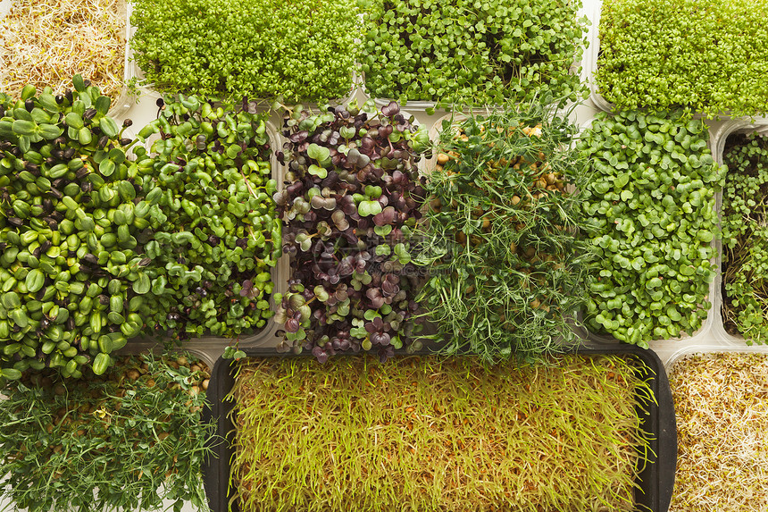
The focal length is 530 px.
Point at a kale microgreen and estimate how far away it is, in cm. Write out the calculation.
Position in the image: (650, 223)
Edge pixels: (646, 347), (650, 114)
Apparent size = √((650 − 646)² + (347 − 114)²) = 233 px
Real size ≈ 17.2 cm
Depth = focal length × real size / apparent size = 530 × 17.2 / 233 = 39.1 cm
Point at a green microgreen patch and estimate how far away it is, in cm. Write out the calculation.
Position in the image: (504, 235)
Edge pixels: (500, 356), (511, 110)
Apparent size = √((511 − 500)² + (356 − 110)²) = 246 px
Real size ≈ 16.8 cm
Depth = focal length × real size / apparent size = 530 × 16.8 / 246 = 36.2 cm
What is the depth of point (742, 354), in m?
0.427
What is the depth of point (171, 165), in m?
0.349
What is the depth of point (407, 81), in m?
0.397
